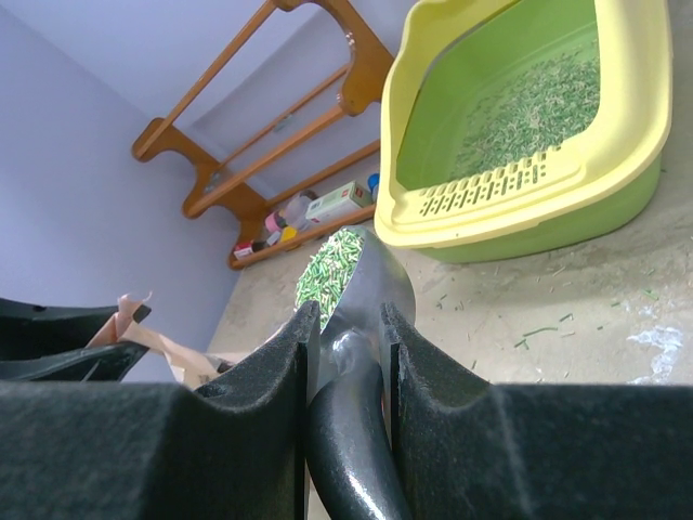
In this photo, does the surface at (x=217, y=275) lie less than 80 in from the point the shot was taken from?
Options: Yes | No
Yes
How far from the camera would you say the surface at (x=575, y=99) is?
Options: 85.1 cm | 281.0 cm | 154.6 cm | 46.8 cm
46.8 cm
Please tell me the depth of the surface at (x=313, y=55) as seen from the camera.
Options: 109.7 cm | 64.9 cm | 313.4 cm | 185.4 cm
64.9 cm
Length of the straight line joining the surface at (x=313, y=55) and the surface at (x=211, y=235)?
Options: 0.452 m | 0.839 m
0.452 m
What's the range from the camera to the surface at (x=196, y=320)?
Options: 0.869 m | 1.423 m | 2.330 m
0.869 m
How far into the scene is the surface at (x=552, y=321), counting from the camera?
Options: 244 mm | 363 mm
363 mm
